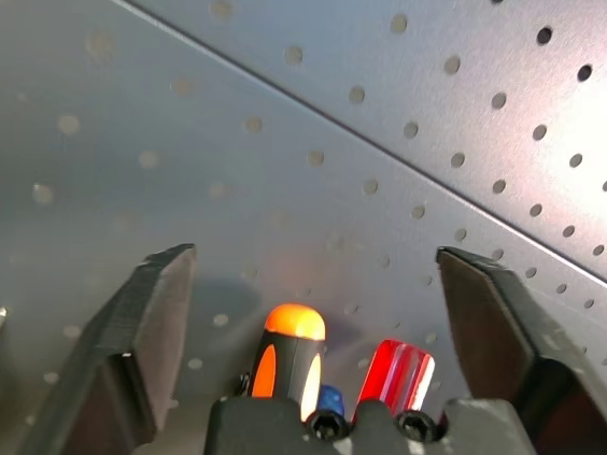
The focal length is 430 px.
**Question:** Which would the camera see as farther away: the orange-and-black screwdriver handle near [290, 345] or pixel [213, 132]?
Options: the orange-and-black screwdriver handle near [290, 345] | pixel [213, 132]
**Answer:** the orange-and-black screwdriver handle near [290, 345]

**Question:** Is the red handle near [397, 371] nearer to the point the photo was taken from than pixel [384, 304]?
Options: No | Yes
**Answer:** Yes

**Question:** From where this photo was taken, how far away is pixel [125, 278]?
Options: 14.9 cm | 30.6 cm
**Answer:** 14.9 cm

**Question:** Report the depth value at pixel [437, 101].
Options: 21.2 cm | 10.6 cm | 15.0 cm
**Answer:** 15.0 cm

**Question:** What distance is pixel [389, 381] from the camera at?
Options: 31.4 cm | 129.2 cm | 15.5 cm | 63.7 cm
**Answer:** 15.5 cm

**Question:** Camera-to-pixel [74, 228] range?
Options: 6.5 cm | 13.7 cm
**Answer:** 13.7 cm

